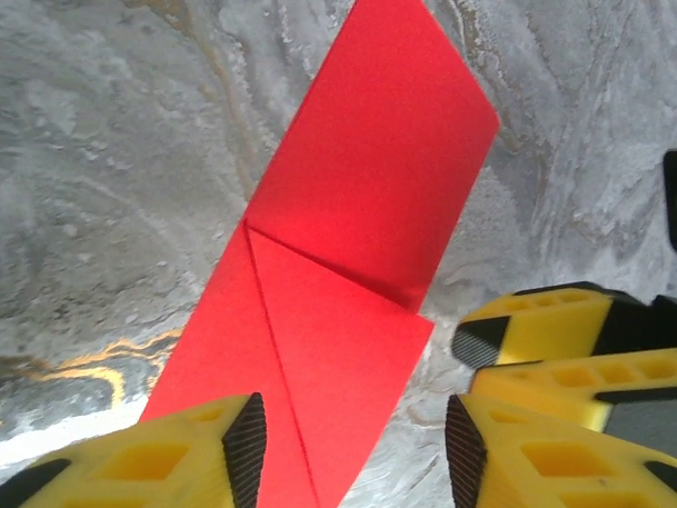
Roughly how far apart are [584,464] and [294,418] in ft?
0.346

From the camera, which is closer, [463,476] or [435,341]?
[463,476]

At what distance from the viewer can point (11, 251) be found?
9.1 centimetres

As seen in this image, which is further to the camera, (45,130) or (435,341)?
(435,341)

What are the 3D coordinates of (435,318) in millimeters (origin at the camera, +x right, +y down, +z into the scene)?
(45, 30, 200)

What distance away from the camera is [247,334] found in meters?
0.133

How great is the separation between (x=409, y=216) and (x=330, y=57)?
0.220 ft

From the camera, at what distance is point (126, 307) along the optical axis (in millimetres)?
108

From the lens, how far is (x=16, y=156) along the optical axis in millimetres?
88

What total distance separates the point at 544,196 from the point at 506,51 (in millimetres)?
90

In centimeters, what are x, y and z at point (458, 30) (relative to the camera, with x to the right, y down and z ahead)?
(4.7, -8.7, 16.8)

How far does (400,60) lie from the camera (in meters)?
0.151

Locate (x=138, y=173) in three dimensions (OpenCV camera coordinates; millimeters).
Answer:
(-47, -19, 104)

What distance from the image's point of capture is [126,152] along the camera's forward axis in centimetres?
10.1

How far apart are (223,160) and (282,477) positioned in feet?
0.368

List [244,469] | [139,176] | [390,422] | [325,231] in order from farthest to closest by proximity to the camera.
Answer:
[390,422], [325,231], [139,176], [244,469]

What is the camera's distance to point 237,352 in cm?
13.2

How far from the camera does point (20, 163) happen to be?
0.291ft

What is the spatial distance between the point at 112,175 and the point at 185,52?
34mm

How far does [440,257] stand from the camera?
192 mm

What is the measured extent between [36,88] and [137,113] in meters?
0.019

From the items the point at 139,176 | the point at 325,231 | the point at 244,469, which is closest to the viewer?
the point at 244,469

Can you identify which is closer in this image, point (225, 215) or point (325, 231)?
point (225, 215)
